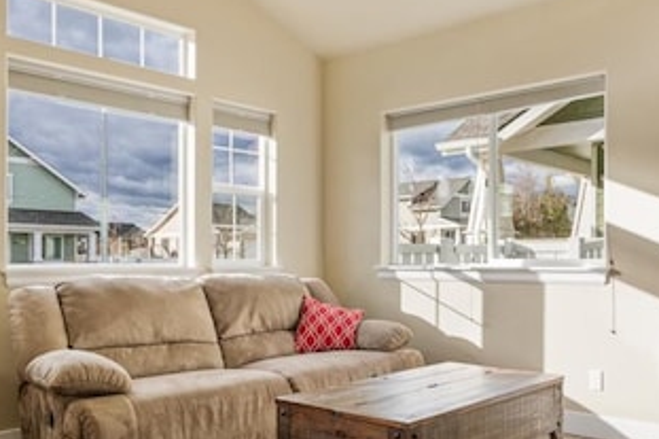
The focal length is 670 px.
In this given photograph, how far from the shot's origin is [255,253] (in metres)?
5.35

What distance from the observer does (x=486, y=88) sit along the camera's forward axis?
461 centimetres

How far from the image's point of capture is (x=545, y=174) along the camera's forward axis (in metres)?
4.41

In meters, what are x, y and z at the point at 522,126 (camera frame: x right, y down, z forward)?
(1.33, -0.64, 4.55)

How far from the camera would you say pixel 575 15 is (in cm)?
416

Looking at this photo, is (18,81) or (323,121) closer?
(18,81)

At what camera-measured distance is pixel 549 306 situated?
4.18 metres

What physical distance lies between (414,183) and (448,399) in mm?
2655

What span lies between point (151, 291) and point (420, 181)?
2163mm

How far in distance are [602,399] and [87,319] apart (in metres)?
3.02

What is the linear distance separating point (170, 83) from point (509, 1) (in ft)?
7.62

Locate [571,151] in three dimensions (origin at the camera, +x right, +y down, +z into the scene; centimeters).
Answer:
(157, -44, 426)

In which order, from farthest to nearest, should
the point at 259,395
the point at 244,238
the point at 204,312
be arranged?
the point at 244,238 > the point at 204,312 > the point at 259,395

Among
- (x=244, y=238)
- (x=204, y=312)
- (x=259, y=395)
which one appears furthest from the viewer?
(x=244, y=238)

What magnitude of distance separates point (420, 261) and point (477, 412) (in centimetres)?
244

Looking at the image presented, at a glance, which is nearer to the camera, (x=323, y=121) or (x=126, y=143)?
(x=126, y=143)

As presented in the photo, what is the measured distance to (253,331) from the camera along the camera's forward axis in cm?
449

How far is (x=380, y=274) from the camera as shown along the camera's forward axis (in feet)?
17.2

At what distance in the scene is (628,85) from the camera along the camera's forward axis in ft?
12.8

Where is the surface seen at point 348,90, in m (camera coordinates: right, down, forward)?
(0.18, -1.04, 5.56)

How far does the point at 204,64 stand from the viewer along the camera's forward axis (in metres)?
4.92

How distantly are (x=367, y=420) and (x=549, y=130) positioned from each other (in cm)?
269
